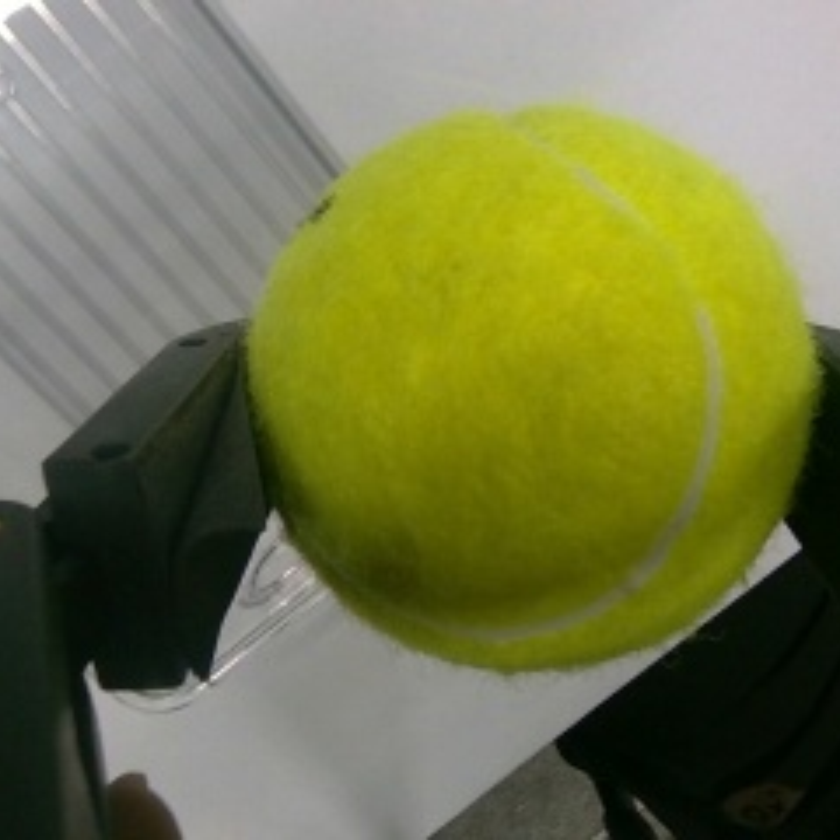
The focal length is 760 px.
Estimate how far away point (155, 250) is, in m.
0.198
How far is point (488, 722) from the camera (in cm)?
25.3
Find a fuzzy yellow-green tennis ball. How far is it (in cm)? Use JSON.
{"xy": [533, 351], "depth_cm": 6.0}
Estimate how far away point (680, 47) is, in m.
0.213
